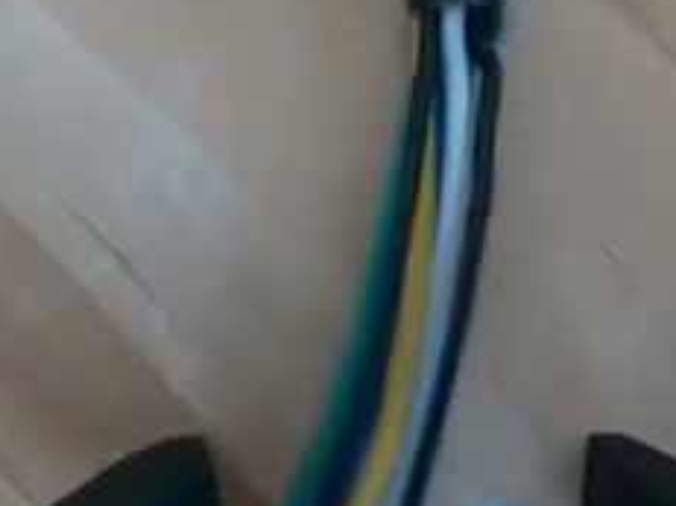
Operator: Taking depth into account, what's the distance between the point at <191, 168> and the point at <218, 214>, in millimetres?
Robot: About 6 mm
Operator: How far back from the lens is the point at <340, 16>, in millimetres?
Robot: About 99 mm
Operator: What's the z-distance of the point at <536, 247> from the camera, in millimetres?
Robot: About 96 mm
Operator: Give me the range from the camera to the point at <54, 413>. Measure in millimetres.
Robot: About 94 mm
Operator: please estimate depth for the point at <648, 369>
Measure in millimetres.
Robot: About 94 mm
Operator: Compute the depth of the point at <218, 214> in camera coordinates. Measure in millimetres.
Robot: About 96 mm
